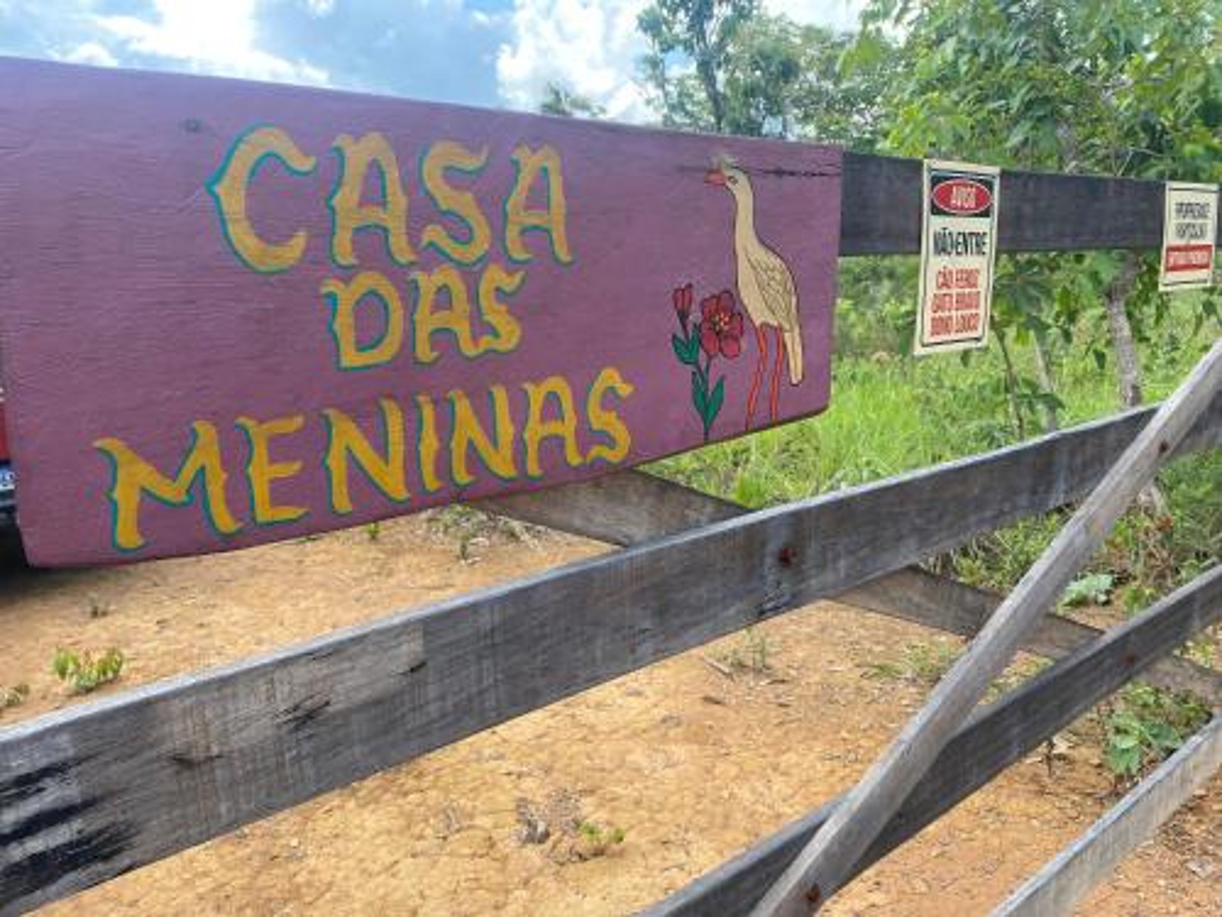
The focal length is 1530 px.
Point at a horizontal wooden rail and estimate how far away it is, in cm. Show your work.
Position in the image: (1017, 216)
Endpoints: (841, 204), (1162, 216)
Span in the image = sqrt((1162 - 841)^2 + (216 - 204)^2) = 321 px
Physical span: about 53.5 cm
Depth = focal length * physical span / span in the image = 1530 * 53.5 / 321 = 255.0 cm
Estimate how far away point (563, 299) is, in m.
1.856
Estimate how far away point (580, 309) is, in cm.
187.3
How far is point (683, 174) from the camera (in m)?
1.965
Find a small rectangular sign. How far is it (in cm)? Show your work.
Position in the image: (956, 255)
Endpoints: (949, 348), (964, 165)
Span in the image = sqrt((964 - 949)^2 + (348 - 165)^2) = 184 px
Physical span: about 28.9 cm
Depth = focal length * physical span / span in the image = 1530 * 28.9 / 184 = 240.3 cm
